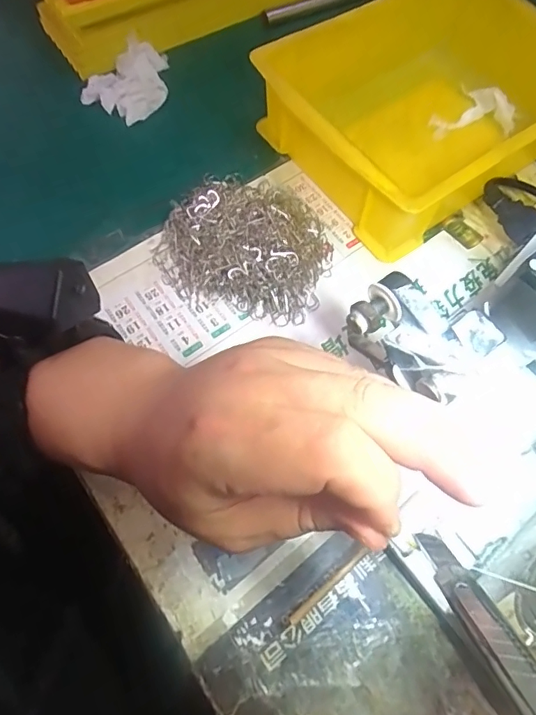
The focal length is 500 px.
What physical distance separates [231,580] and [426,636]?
0.360 ft

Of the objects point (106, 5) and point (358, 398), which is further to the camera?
point (106, 5)

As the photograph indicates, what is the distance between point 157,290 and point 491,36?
1.259 feet

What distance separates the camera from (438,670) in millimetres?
275

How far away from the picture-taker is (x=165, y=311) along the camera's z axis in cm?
34.7

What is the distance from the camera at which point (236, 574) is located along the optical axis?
0.291 meters

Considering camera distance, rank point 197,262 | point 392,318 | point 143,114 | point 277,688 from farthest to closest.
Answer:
point 143,114 > point 197,262 > point 277,688 > point 392,318

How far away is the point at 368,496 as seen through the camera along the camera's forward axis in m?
0.157

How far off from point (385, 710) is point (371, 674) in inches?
0.65

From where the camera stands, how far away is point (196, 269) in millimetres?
351

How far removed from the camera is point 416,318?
0.206 meters

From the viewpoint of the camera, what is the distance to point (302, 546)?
0.297 meters

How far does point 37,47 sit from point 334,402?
50.8 cm

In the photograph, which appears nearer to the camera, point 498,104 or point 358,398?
point 358,398

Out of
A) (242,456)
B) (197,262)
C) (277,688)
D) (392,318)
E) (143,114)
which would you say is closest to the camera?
(242,456)

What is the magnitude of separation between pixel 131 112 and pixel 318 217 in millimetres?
183

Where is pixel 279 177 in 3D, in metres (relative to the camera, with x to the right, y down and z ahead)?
(0.010, -0.148, 0.391)

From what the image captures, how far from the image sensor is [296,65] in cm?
36.2

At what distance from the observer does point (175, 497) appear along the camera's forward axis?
18.3 cm

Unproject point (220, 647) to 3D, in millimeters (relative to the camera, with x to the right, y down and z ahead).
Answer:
(-24, 150, 278)

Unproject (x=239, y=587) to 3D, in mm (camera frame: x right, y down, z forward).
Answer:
(-15, 125, 289)

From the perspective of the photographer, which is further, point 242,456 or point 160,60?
point 160,60

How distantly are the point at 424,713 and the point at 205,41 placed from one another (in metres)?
0.536
